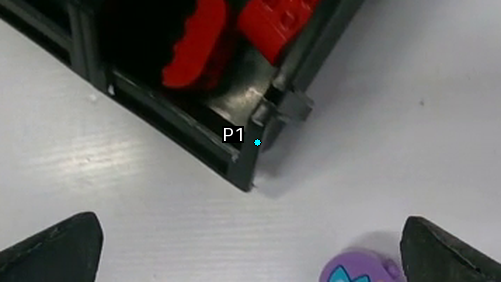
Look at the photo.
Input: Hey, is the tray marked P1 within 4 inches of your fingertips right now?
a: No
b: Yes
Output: a
